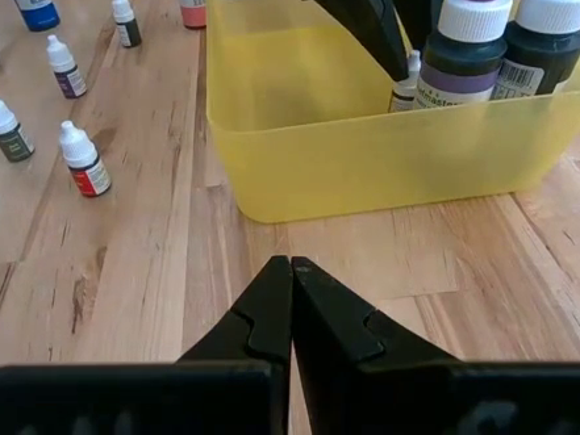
- With the camera held level facing south, which way from centre lies the small bottle near (90, 172), east or west?
- east
- To get the small bottle near (90, 172) centred in the shot as soon as possible, should the camera turn right or left?
- left
